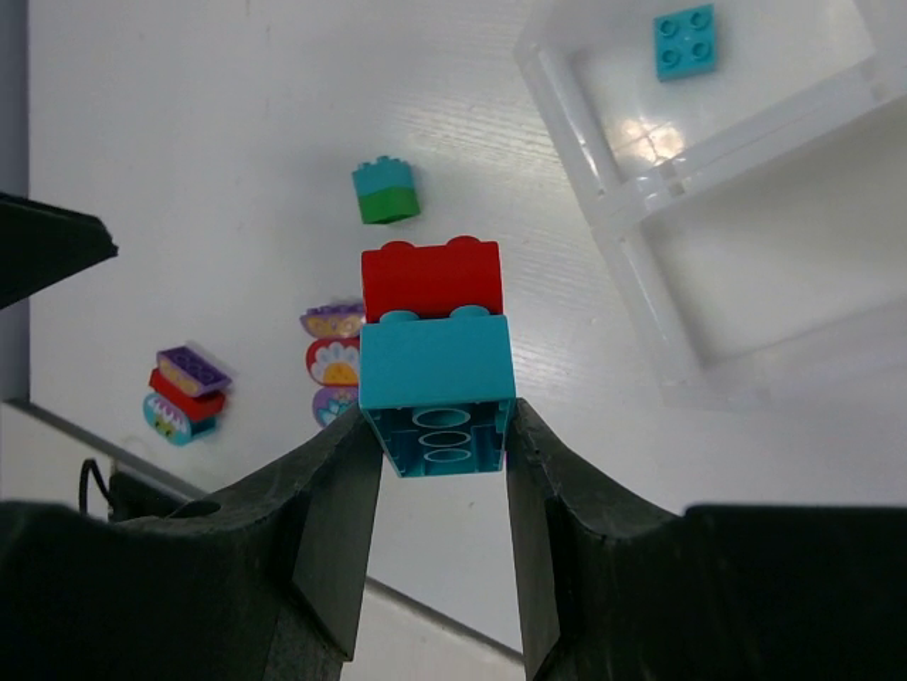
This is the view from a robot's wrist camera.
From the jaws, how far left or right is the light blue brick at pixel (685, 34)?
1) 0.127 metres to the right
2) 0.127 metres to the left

1

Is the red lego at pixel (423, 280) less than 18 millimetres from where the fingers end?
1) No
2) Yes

1

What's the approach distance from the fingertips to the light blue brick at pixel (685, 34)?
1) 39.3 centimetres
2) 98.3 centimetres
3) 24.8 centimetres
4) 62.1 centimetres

3

